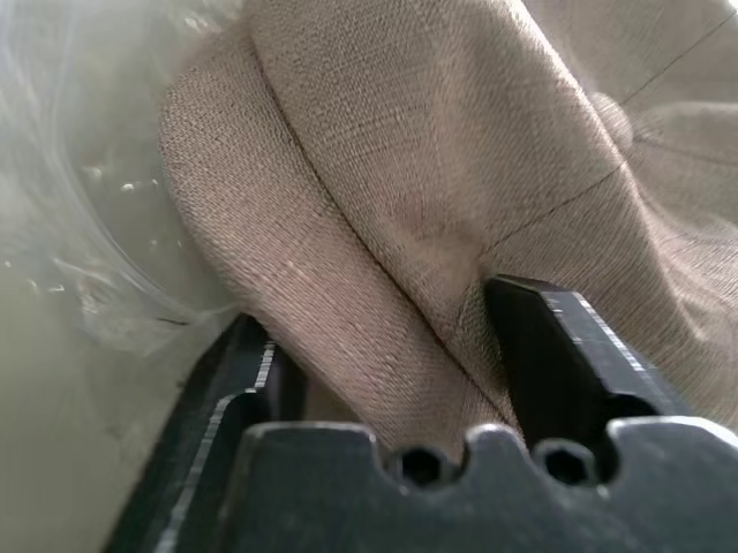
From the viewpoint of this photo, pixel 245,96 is 9 centimeters away.
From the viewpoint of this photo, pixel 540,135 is 10 centimeters away.
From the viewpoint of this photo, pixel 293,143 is 9 centimeters away.
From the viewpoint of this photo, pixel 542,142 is 10 centimeters away.
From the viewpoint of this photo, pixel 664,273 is 10 centimeters away.
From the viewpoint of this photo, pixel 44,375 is 8 centimeters away.
